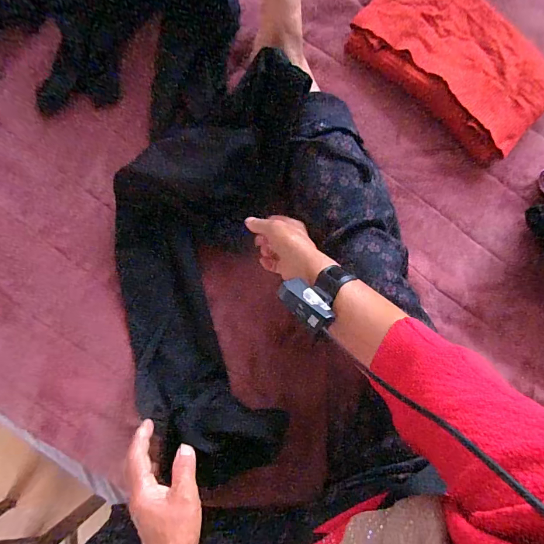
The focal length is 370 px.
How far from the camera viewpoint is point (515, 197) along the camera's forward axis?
0.550m

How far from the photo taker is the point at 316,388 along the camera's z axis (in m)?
0.502

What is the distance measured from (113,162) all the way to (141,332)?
10.60 inches

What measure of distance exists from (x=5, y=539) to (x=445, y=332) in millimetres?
1438

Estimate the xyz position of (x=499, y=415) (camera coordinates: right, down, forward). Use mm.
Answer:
(154, 98, 220)

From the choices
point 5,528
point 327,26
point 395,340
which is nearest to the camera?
point 395,340

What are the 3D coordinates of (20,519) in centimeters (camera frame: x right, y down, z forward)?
(-77.4, 78.7, 120.7)

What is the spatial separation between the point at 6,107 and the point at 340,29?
1.789 ft

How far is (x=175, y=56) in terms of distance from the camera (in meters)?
0.622

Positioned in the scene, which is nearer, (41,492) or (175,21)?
(175,21)

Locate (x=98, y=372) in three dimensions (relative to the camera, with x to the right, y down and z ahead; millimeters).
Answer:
(-251, 155, 577)

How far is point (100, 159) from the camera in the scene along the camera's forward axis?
2.083ft

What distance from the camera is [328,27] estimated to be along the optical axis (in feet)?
2.021

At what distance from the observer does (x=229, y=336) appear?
56.5cm

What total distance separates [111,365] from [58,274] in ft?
0.534

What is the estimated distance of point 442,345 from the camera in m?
0.307

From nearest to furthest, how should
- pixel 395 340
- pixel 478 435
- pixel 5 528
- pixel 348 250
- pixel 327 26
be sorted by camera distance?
1. pixel 478 435
2. pixel 395 340
3. pixel 348 250
4. pixel 327 26
5. pixel 5 528

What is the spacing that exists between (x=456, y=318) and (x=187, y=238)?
0.437 meters

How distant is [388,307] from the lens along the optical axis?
367mm

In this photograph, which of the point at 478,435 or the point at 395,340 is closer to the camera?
the point at 478,435

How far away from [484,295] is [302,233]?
12.25 inches

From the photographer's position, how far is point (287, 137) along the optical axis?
1.770 feet

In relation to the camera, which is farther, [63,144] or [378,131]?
[63,144]
